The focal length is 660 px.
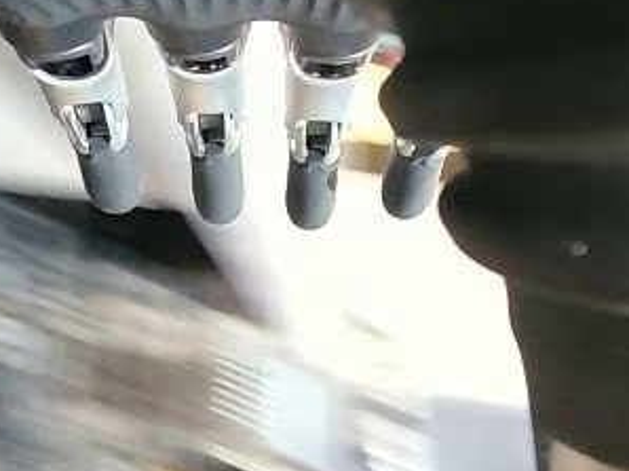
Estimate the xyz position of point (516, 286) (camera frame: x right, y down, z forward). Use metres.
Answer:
(0.021, 0.006, 0.071)

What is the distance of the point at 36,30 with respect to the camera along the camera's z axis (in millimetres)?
102

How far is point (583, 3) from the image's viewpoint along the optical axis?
5.3 centimetres

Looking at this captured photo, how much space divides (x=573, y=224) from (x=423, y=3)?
0.075 feet

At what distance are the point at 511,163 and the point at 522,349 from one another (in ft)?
0.076

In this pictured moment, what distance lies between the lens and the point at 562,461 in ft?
0.257

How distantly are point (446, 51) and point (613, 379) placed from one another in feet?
0.116

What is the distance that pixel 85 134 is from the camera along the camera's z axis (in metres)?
0.150

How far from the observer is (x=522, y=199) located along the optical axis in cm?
6.4

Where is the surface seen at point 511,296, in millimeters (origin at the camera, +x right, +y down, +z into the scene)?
(21, 7, 73)

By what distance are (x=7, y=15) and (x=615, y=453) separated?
0.317 feet

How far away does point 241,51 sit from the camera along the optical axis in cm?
15.4

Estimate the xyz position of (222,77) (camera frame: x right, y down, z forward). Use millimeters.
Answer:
(-21, -34, 152)

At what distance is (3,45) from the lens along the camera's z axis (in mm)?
381

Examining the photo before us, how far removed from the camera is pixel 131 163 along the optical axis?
0.171 m

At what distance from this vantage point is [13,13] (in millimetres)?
96
